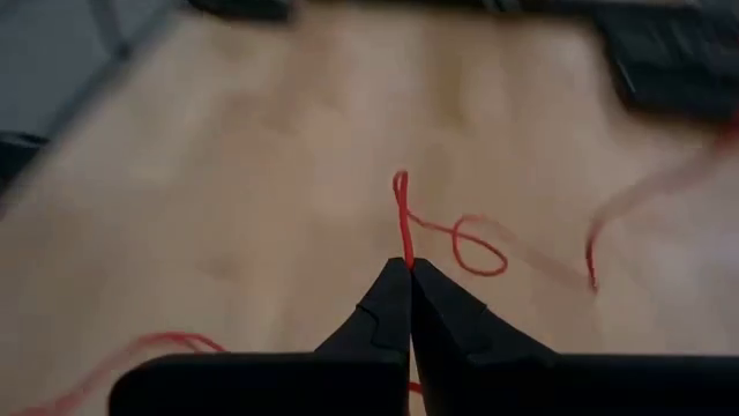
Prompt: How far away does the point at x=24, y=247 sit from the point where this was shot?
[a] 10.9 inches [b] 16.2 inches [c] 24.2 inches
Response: a

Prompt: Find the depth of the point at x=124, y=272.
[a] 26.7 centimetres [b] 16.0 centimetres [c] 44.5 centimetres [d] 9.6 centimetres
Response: a

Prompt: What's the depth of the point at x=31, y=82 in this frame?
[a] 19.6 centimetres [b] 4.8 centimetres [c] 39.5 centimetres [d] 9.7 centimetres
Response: c

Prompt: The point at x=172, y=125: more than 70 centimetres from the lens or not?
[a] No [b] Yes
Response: a

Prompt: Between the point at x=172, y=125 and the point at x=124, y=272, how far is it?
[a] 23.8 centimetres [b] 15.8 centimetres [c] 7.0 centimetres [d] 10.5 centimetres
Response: b

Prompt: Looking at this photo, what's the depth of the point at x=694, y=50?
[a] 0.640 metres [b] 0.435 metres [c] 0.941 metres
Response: b

